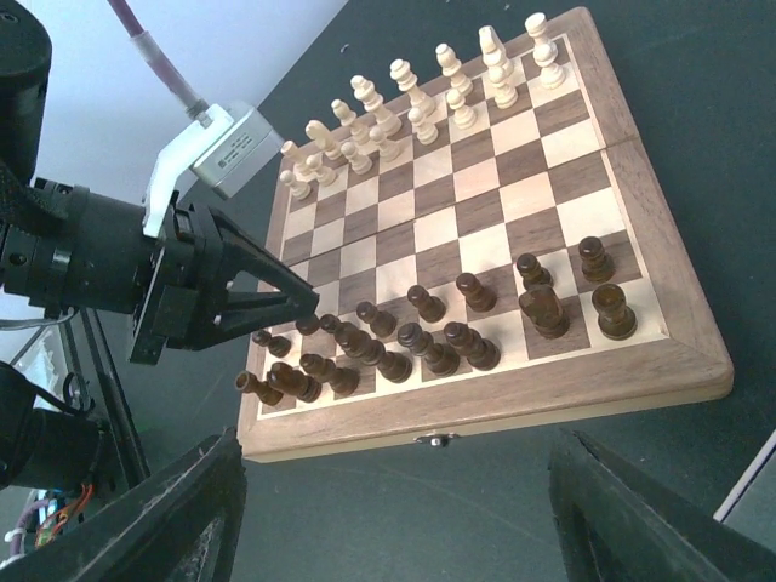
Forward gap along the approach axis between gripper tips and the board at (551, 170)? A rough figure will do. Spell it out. Twenty-one centimetres.
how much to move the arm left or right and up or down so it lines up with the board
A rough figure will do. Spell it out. Nine centimetres to the right / one centimetre up.
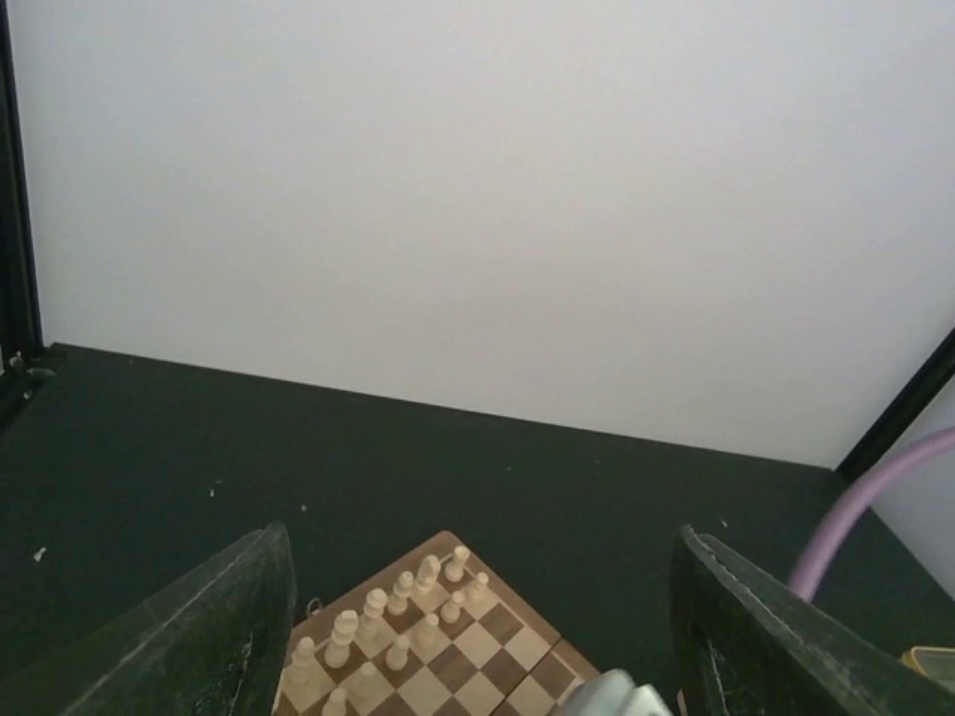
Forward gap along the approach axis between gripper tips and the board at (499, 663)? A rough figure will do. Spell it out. Twenty-four centimetres.
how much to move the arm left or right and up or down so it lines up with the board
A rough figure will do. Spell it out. One centimetre to the right / thirty-five centimetres down.
